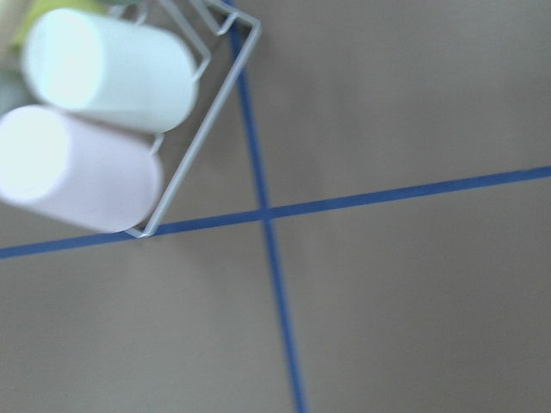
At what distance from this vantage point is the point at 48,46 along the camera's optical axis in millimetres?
220

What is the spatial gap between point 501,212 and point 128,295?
0.342 m

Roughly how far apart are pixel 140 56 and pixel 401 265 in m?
0.264

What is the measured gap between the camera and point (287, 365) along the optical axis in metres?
0.356

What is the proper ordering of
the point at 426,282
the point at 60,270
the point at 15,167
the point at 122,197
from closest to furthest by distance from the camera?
the point at 15,167 < the point at 122,197 < the point at 426,282 < the point at 60,270

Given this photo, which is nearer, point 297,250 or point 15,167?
point 15,167

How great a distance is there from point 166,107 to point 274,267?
0.555ft

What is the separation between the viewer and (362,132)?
0.361 meters

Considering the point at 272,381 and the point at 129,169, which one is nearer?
the point at 129,169

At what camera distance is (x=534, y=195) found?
13.67 inches

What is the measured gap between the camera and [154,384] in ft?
1.194

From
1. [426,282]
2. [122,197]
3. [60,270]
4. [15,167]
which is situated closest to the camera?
[15,167]

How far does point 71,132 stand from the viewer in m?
0.218

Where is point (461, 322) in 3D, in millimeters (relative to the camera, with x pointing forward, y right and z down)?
(347, 160, 98)

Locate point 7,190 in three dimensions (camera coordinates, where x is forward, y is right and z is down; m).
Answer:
(0.211, -0.142, -0.010)

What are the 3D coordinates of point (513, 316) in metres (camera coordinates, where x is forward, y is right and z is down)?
(0.343, 0.204, 0.092)

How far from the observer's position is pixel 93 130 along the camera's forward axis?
0.777ft

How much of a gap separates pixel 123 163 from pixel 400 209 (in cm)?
23.3

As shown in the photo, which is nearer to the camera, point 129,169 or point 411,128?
point 129,169

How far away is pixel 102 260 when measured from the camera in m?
0.373

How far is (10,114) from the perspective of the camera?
8.46 inches

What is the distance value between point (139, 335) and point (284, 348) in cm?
13.4

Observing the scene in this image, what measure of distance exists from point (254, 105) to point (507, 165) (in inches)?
9.09
